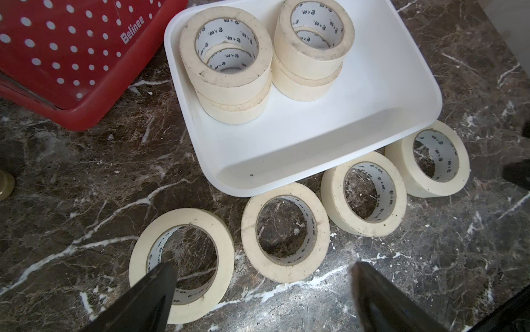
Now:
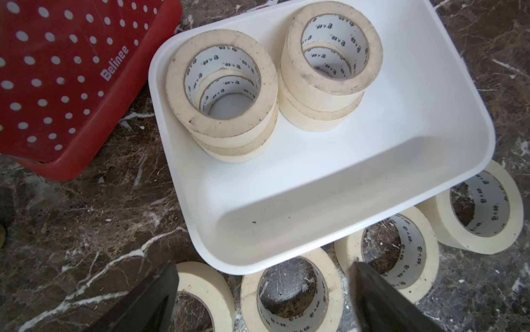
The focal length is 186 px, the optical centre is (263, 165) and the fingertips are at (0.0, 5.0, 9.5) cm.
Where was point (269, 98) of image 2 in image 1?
[266, 60]
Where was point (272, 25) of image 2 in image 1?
[267, 9]
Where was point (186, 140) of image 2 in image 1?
[193, 98]
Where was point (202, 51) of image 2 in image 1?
[210, 21]
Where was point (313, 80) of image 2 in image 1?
[301, 47]
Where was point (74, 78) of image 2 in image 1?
[100, 34]
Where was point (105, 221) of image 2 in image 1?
[114, 172]
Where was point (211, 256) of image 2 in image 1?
[220, 183]
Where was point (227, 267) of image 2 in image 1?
[233, 189]
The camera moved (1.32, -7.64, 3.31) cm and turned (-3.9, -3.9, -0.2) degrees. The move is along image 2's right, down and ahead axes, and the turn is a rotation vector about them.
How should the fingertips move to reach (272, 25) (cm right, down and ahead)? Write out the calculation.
In image 1: (267, 9)
Lens distortion: small, but non-square pixels can throw off triangulation
Depth by eye ~ 22.9 cm
Right of the camera ~ 1.2 cm
Down from the camera ~ -16.2 cm
Offset = (right, down, depth) - fingertips = (1.2, -16.2, 22.9) - (0.0, 5.0, 9.5) = (1.2, -21.2, 13.4) cm
Between the fingers? no
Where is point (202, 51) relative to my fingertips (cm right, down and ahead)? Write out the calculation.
In image 1: (210, 21)
Lens distortion: small, but non-square pixels can throw off triangulation
Depth by eye ~ 19.9 cm
Right of the camera ~ -6.5 cm
Down from the camera ~ -11.4 cm
Offset = (right, down, depth) - fingertips = (-6.5, -11.4, 19.9) - (0.0, 5.0, 9.5) = (-6.5, -16.4, 10.4) cm
Between the fingers? no
